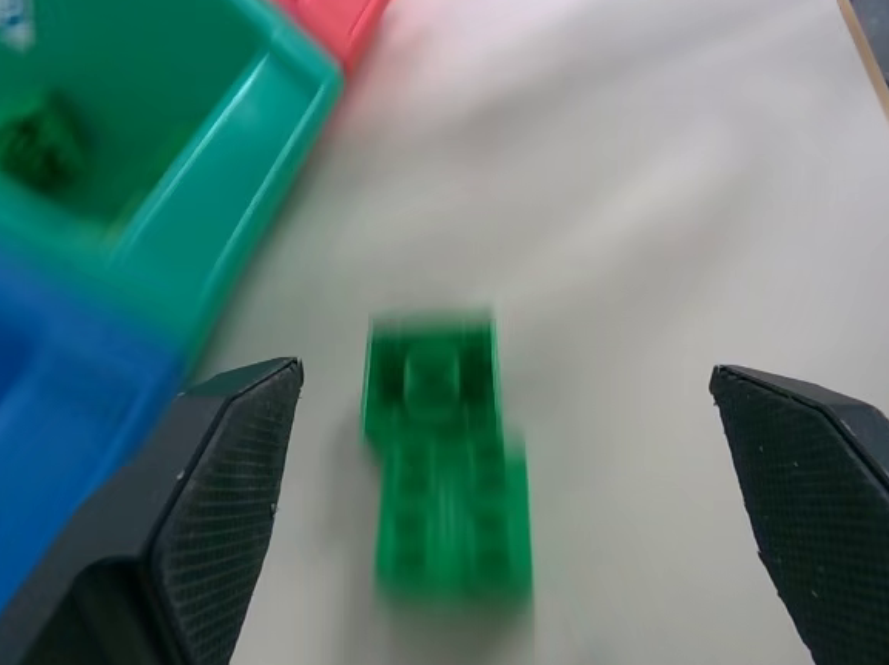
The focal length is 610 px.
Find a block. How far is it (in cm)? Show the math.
Pixel: (444, 467)
Opposite edges: (431, 318), (459, 603)
Size in pixels = sqrt((459 - 431)^2 + (603 - 318)^2) = 286 px
Actual size: about 7.2 cm
Depth = focal length * actual size / size in pixels = 610 * 7.2 / 286 = 15.4 cm
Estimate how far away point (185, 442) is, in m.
0.069
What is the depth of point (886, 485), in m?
0.064
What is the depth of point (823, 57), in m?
0.237
